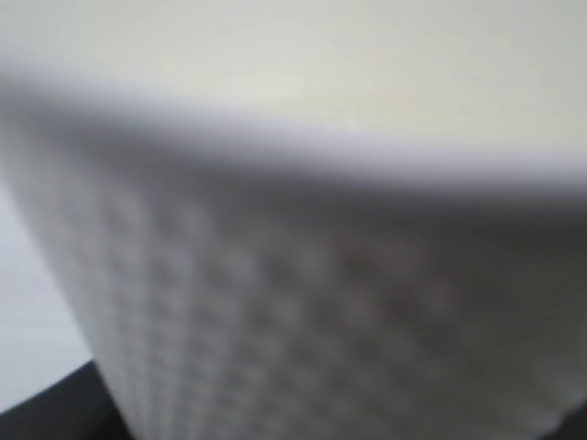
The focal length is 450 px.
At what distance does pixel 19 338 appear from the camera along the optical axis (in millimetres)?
254

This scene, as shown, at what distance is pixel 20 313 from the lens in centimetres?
27.1
